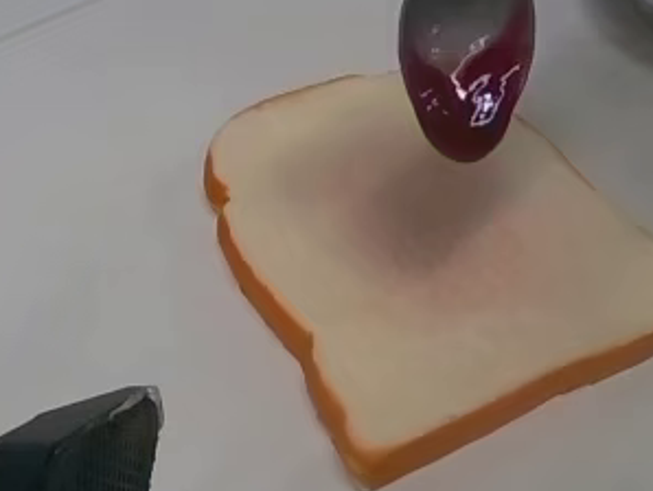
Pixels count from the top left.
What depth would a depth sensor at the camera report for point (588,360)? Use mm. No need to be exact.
203 millimeters
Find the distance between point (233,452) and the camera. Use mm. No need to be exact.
197 millimeters
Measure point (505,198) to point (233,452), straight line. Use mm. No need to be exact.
106 millimeters
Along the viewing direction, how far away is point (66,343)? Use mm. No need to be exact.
223 millimeters
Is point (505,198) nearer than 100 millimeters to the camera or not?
nope
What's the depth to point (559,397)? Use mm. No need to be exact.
205 millimeters
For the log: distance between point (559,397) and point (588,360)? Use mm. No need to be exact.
12 millimeters
